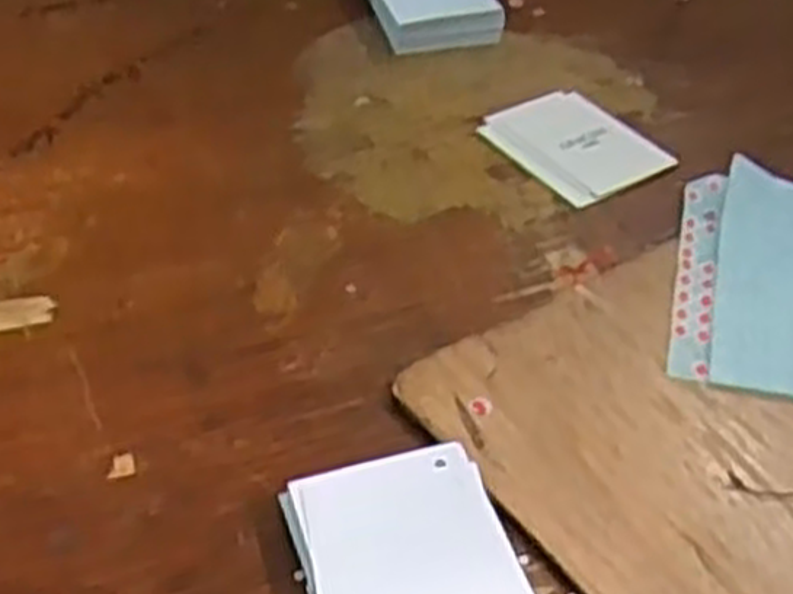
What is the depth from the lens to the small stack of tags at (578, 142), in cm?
65.6
